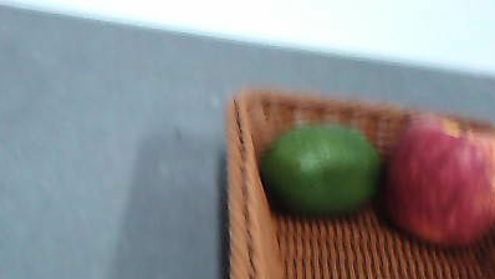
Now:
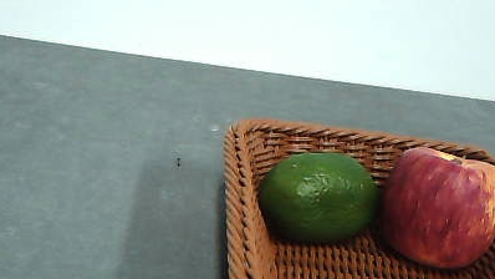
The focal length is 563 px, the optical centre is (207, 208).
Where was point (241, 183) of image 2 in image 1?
[243, 156]
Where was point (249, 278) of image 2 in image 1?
[251, 253]
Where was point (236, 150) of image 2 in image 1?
[238, 121]
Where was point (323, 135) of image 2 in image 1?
[326, 106]
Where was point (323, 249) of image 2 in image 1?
[326, 224]
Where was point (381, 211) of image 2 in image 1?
[385, 186]
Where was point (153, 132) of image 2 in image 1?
[153, 104]
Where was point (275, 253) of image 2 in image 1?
[277, 228]
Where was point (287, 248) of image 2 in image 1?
[289, 223]
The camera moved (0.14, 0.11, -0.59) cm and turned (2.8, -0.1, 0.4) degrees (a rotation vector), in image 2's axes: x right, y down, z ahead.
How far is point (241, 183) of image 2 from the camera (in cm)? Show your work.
In image 1: (243, 156)
Lens distortion: small
Corrected for the turn = (243, 156) rotated by (-2.8, 0.1, -0.4) degrees = (244, 183)
Shift in x = 244 − 241 = 3 px, too small to triangulate
Depth ≈ 32.2 cm
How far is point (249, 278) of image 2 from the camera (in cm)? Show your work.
In image 1: (251, 253)
Lens distortion: small
Corrected for the turn = (251, 253) rotated by (-2.8, 0.1, -0.4) degrees = (253, 281)
Shift in x = 253 − 249 = 4 px, too small to triangulate
Depth ≈ 24.5 cm
